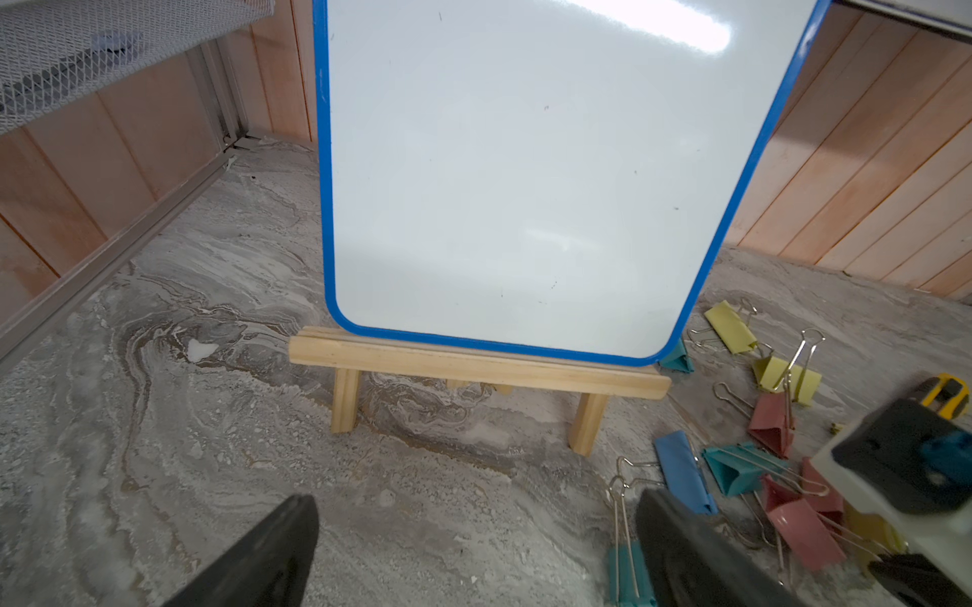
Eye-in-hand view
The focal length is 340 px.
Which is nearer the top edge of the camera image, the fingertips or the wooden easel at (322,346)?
the wooden easel at (322,346)
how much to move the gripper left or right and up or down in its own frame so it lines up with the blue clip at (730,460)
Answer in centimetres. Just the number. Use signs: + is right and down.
20.0, 13.3
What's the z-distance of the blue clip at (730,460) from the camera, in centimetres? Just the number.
26.9
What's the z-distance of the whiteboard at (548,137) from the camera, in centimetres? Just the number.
15.9
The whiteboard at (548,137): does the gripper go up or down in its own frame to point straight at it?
up
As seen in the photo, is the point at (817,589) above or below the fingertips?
below
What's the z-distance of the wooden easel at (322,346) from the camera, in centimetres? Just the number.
18.3
